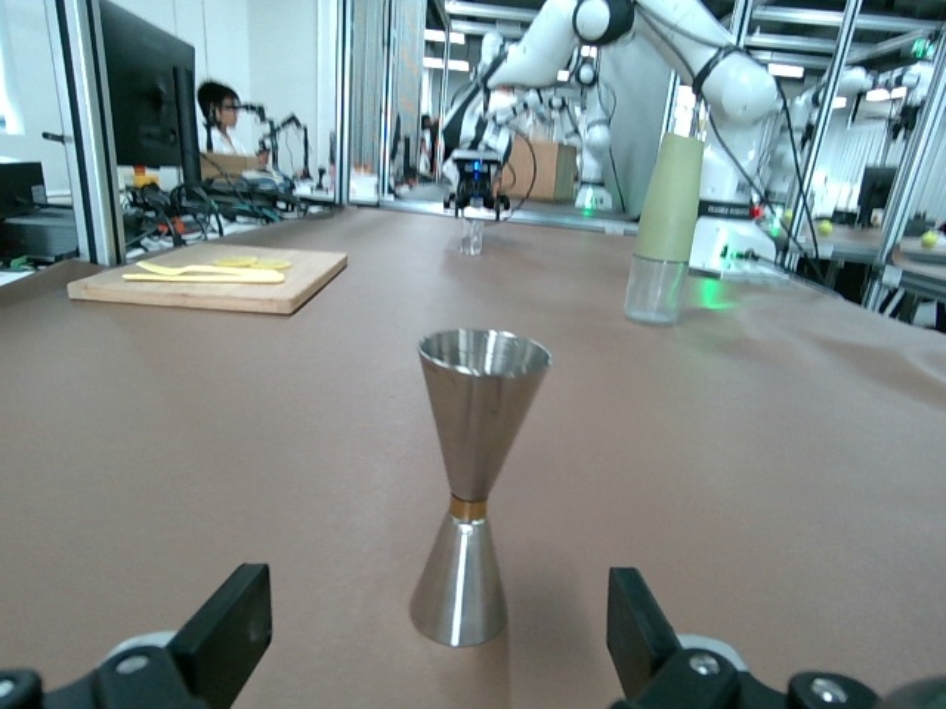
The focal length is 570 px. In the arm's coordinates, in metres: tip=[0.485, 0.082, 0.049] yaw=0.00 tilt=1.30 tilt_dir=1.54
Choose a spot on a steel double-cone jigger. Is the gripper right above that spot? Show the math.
Steel double-cone jigger: pixel (473, 480)
Where the gripper would land: below the image
Error right in the image ≈ 0.009 m
Error up in the image ≈ 0.044 m
Image right, in the arm's axes = (cos(yaw), sin(yaw)) = (cos(0.00), sin(0.00)) = (1.000, 0.000)
Image up, in the arm's axes = (-sin(yaw), cos(yaw)) = (0.000, 1.000)
Move = error right * image right + error up * image up = 0.009 * (1.000, 0.000) + 0.044 * (0.000, 1.000) = (0.009, 0.044) m
Goal = tip + move = (0.485, 0.082) + (0.009, 0.044) = (0.494, 0.126) m
Distance to move = sqrt(0.009^2 + 0.044^2) = 0.045 m
Lined up (within 0.02 m)? 0.045 >= 0.02, so no
